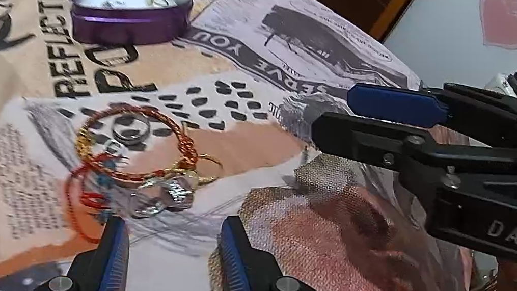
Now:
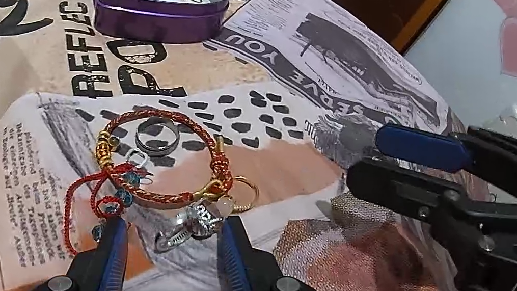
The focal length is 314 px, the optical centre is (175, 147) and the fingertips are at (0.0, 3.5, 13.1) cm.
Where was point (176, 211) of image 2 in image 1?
[149, 186]
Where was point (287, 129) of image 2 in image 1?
[252, 111]
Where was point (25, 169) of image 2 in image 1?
[15, 161]
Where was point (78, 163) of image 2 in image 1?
[61, 153]
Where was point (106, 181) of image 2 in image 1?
[89, 170]
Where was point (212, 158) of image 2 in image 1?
[178, 140]
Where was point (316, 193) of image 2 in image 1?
[279, 165]
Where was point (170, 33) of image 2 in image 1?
[140, 37]
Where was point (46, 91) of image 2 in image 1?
[32, 96]
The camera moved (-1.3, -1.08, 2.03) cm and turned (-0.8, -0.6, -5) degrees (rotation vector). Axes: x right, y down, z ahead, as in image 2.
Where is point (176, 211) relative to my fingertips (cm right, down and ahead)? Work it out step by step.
Same point in image 1: (149, 186)
Lens distortion: small
Without the rotation = (149, 186) rotated by (0.8, 0.6, 5) degrees = (149, 179)
Disparity in y = 179 − 211 = -32 px
Pixels from centre = 179 − 147 = 32 px
Depth = (focal length × move down − pixels from centre × move ahead) / disparity = (314 × (-1.08) − 32 × 2.03) / (-32) = (-339.12 − 64.96) / (-32) = -404.08 / (-32) = 12.6 cm
Right of the camera = (x − centre x) × depth / focal length = (176 − 175) × 12.6 / 314 = 0.0 cm
Down from the camera = (y − centre y) × depth / focal length = (211 − 147) × 12.6 / 314 = 2.6 cm
Offset = (right, down, depth) − fingertips = (0.0, 2.6, 12.6) − (0.0, 3.5, 13.1) = (0.0, -0.9, -0.5) cm
Would the fingertips close on that exact spot? yes
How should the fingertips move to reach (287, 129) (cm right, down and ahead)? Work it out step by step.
Same point in image 1: (252, 111)
Lens distortion: too large to triangulate
Depth ≈ 18.2 cm
Right of the camera ≈ 6.8 cm
Down from the camera ≈ -1.1 cm
Offset = (right, down, depth) − fingertips = (6.8, -1.1, 18.2) − (0.0, 3.5, 13.1) = (6.8, -4.6, 5.1) cm
Would the fingertips close on that exact spot? no
